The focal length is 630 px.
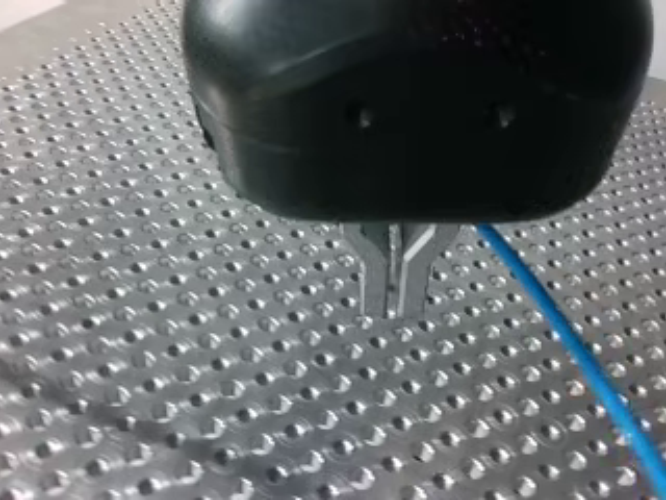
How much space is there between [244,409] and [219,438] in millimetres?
16

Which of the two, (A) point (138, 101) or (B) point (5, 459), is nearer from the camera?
(B) point (5, 459)

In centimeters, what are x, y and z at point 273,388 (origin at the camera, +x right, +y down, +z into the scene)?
(-2.5, 5.8, 26.4)

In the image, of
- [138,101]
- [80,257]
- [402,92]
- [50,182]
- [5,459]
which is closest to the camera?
[402,92]

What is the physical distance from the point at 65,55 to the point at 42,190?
17.4cm

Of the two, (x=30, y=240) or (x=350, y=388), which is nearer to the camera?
(x=350, y=388)

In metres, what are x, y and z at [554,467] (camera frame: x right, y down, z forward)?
(0.089, 0.088, 0.252)

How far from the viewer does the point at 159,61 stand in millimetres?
488

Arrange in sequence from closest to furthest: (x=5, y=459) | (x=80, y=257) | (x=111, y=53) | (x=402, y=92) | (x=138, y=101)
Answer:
(x=402, y=92) → (x=5, y=459) → (x=80, y=257) → (x=138, y=101) → (x=111, y=53)

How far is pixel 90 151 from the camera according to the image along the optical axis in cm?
38.1

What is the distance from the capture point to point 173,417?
0.811 feet

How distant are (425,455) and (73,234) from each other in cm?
20.2

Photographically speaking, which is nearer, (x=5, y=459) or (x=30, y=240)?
(x=5, y=459)

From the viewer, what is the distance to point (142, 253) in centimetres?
31.8

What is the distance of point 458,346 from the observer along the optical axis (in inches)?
11.68

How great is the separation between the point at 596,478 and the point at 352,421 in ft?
0.33

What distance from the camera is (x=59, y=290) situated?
291mm

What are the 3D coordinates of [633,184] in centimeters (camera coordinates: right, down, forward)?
(21.1, -4.6, 44.3)

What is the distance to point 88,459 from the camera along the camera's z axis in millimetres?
229

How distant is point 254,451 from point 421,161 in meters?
0.18

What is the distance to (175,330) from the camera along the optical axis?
283 millimetres

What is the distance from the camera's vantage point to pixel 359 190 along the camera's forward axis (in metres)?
0.09
